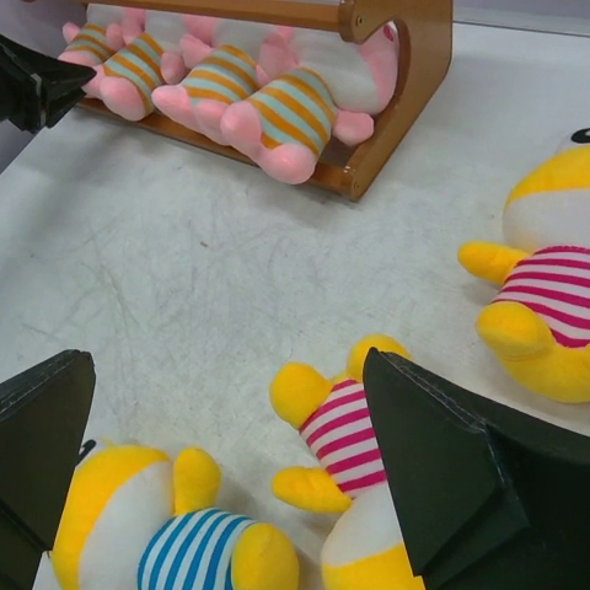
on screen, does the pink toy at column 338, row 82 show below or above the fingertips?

Above.

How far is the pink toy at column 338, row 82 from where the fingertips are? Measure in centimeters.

34.6

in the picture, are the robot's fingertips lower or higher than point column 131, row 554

Higher.

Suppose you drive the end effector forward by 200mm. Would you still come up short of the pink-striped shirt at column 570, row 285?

No.

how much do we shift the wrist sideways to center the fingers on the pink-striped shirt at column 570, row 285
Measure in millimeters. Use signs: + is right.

206

